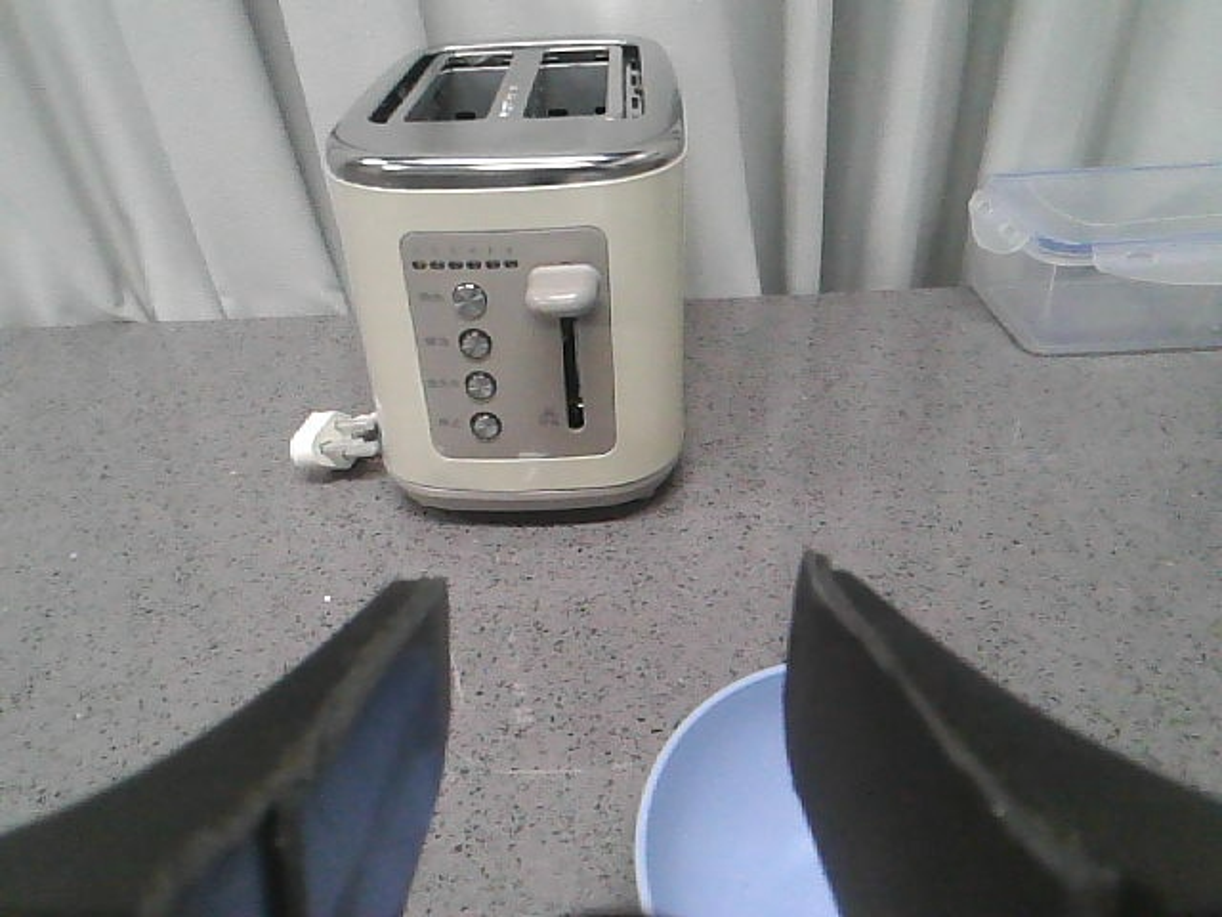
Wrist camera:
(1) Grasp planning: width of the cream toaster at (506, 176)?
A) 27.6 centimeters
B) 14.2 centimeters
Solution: B
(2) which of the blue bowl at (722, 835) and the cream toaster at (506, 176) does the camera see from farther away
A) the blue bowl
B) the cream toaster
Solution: B
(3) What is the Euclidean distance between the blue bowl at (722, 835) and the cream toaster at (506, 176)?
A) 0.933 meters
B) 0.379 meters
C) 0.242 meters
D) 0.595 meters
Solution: C
